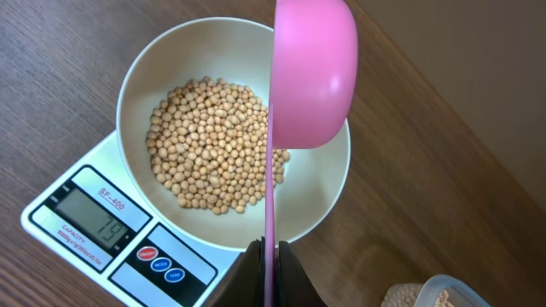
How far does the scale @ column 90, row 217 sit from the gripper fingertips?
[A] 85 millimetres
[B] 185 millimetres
[B]
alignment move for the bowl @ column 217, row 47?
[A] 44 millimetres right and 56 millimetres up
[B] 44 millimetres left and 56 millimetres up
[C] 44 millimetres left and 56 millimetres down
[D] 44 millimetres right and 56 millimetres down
[B]
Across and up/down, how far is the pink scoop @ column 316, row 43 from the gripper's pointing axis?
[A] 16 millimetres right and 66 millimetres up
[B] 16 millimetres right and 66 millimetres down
[A]
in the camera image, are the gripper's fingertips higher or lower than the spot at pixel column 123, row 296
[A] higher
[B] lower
[A]
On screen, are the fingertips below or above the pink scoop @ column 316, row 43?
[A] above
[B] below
[B]
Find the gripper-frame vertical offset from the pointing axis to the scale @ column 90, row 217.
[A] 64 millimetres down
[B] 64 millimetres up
[A]
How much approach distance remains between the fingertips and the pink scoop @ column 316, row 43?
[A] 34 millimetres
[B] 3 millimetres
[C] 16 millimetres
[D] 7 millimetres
[A]
